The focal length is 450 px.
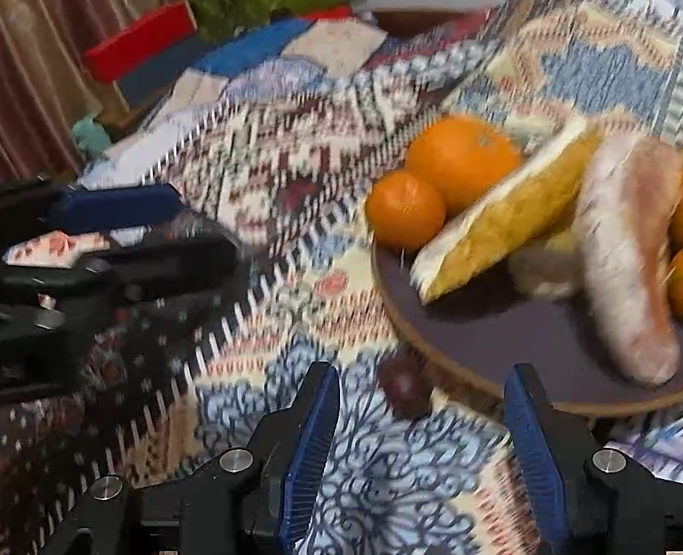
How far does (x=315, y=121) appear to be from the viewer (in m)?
0.321

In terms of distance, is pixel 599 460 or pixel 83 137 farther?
pixel 83 137

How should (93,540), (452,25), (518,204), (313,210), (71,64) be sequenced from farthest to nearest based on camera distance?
(71,64), (452,25), (313,210), (518,204), (93,540)

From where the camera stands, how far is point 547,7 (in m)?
0.430

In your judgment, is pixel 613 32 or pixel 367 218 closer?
pixel 367 218

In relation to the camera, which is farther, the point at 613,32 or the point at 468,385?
the point at 613,32

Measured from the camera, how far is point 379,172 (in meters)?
0.284

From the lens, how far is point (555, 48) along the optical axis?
354mm

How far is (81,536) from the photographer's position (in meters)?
0.059

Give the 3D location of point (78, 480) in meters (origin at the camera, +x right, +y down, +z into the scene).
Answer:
(-0.133, 0.098, 0.176)

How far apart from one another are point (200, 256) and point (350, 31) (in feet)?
3.039

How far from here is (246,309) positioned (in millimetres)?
232

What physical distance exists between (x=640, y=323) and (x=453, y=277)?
0.073 meters

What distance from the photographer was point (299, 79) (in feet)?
2.800

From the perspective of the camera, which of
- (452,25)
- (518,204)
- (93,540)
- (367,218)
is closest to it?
(93,540)

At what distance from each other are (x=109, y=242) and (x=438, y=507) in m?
0.314

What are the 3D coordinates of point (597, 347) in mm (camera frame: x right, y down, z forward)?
(104, 30, 162)

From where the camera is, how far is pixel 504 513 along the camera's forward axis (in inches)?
5.44

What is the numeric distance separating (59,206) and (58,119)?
1.732m

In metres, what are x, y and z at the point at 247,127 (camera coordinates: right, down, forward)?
(-0.078, -0.118, 0.339)

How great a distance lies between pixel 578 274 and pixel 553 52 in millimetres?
299

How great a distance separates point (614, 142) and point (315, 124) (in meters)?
0.222

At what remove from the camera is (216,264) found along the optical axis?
0.466 feet
